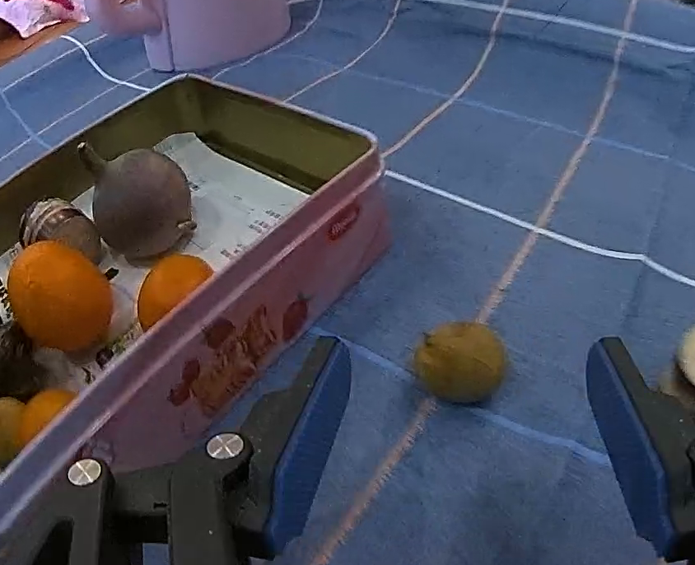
- What is the true 3D distance from the surface at 584,67 to the surface at 354,467?
1) 0.575 m
2) 0.272 m
- 2) 0.272 m
- Which is nearer to us in this shot, the surface at 198,44 or the surface at 54,412?
1) the surface at 54,412
2) the surface at 198,44
- 1) the surface at 54,412
- The surface at 584,67 is less than 0.63 m from camera, true?
1) Yes
2) No
- 1) Yes
- Identify the one closer to the camera: the surface at 226,44 or the surface at 354,467.
1) the surface at 226,44
2) the surface at 354,467
- 2) the surface at 354,467
- Which one is more distant from the lens: the surface at 290,81 or the surface at 666,455?
1) the surface at 666,455
2) the surface at 290,81
- 2) the surface at 290,81
- distance from the surface at 54,412 to the surface at 226,44?
1) 0.327 m
2) 0.477 m
- 1) 0.327 m
